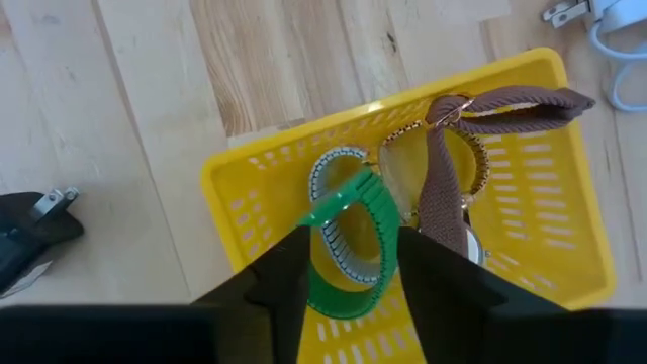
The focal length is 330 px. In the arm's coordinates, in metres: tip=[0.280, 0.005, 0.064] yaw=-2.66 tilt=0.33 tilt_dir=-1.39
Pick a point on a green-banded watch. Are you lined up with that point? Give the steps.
Green-banded watch: pixel (354, 248)
Going straight down, the gripper lands at: (332, 214)
Gap right in the picture ≈ 0.012 m
Gap up in the picture ≈ -0.020 m
Picture right, in the arm's axes = (cos(yaw), sin(yaw)) = (cos(-2.66), sin(-2.66)) = (-0.886, -0.463)
Picture up, in the arm's axes = (-sin(yaw), cos(yaw)) = (0.463, -0.886)
Move = gap right * picture right + gap up * picture up = 0.012 * (-0.886, -0.463) + (-0.020) * (0.463, -0.886) = (-0.020, 0.012) m
Goal = tip + move = (0.280, 0.005) + (-0.020, 0.012) = (0.260, 0.017) m
Length of the move = sqrt((-0.020)^2 + 0.012^2) = 0.023 m
Lined up (within 0.02 m)? 0.023 >= 0.02, so no
